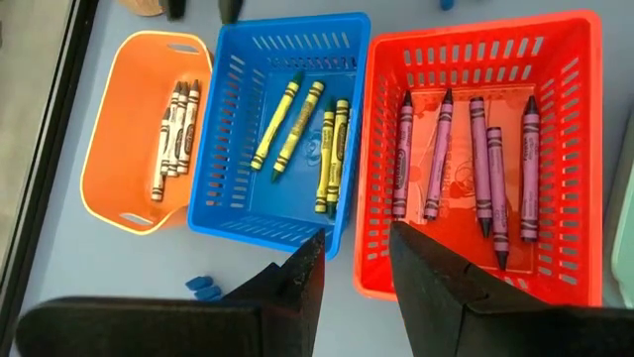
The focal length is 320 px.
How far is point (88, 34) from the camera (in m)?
0.374
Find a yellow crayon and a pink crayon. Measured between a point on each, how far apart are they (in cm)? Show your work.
Yellow crayon: pixel (295, 82), depth ≈ 26.2 cm
Pink crayon: pixel (531, 113), depth ≈ 19.8 cm
Gap in the image plane ≈ 15.6 cm
Depth gap = 26.2 − 19.8 = 6.4 cm
Distance = √(gap in the image plane² + depth gap²) = √(15.6² + 6.4²) = 16.9 cm
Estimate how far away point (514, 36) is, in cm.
17.1
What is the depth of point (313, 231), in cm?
23.6
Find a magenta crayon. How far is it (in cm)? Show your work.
Position in the image: (443, 130)
Opposite edges: (429, 220), (450, 88)
Apparent size = √((450 − 429)² + (220 − 88)²) = 134 px
True size ≈ 9.1 cm
Depth = focal length × true size / apparent size = 320 × 9.1 / 134 = 21.7 cm
